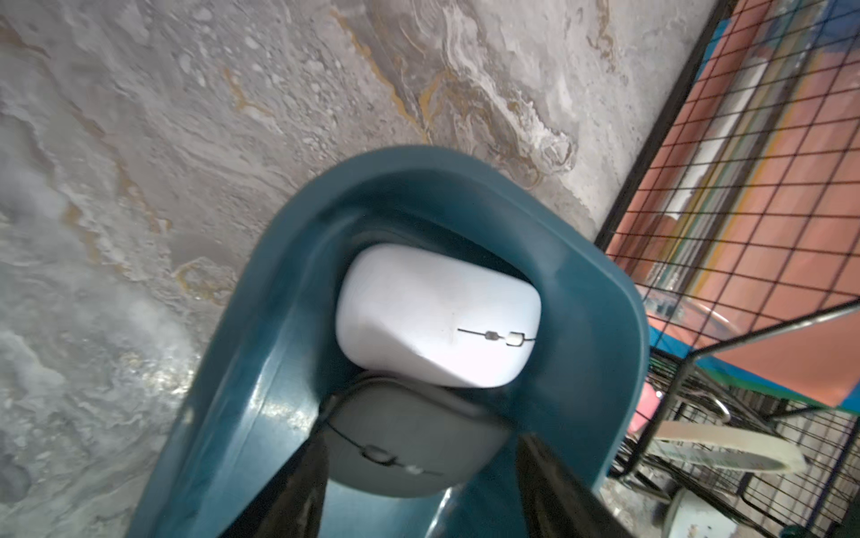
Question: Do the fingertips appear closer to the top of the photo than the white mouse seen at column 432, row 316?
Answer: no

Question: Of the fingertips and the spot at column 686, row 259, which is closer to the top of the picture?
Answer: the spot at column 686, row 259

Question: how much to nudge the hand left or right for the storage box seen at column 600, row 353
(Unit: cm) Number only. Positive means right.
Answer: 8.5

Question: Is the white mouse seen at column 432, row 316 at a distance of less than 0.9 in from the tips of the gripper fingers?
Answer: no

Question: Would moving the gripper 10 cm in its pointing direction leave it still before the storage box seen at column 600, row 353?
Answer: no

